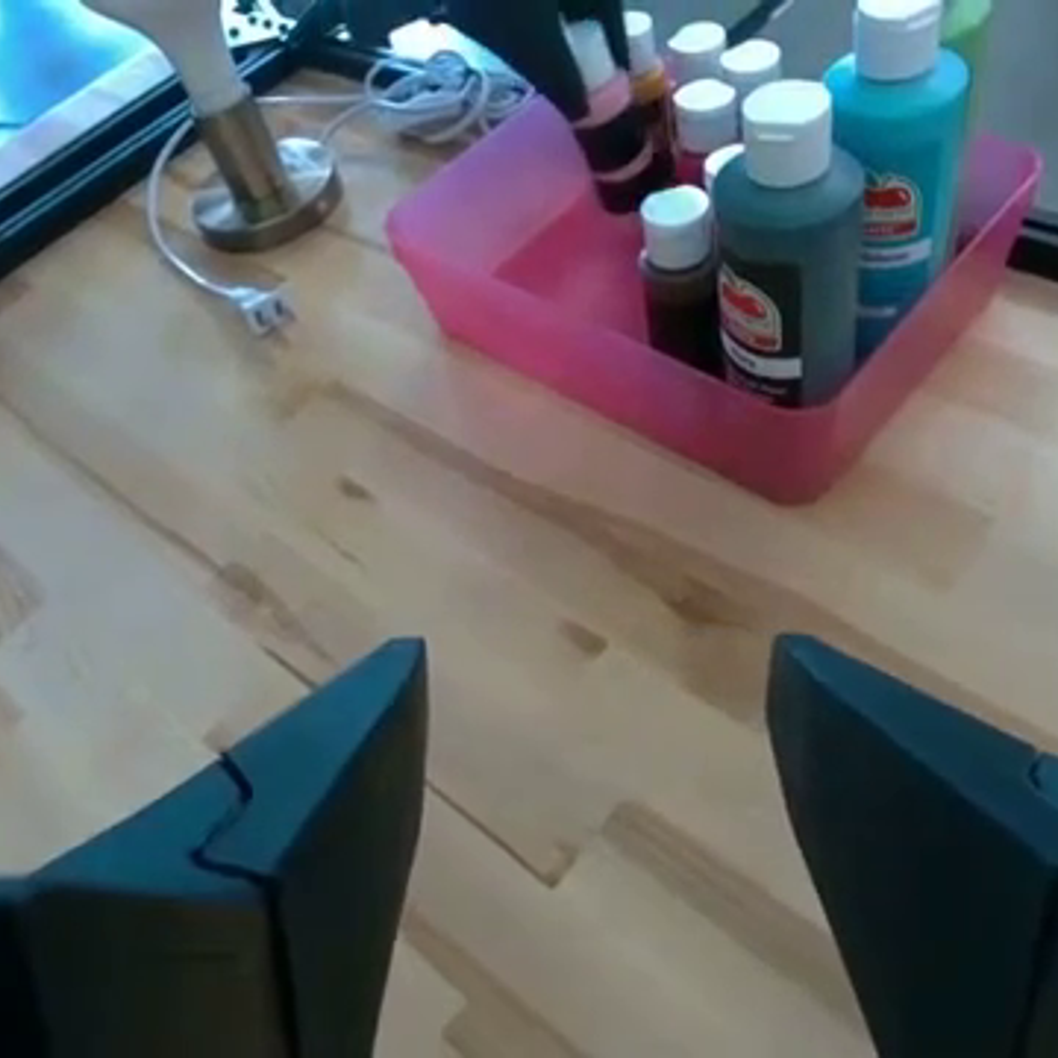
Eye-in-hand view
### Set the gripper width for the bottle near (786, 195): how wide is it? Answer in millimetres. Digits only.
45

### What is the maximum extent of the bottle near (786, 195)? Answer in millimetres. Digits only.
112

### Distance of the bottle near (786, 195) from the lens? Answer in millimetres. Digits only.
304

